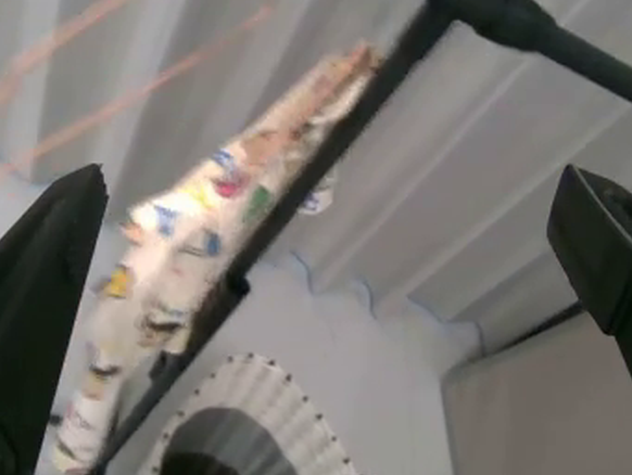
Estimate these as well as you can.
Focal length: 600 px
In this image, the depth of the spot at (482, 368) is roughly 1594 millimetres.
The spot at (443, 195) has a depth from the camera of 1342 millimetres.
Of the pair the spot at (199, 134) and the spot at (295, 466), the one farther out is the spot at (199, 134).
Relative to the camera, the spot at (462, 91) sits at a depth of 1118 millimetres.
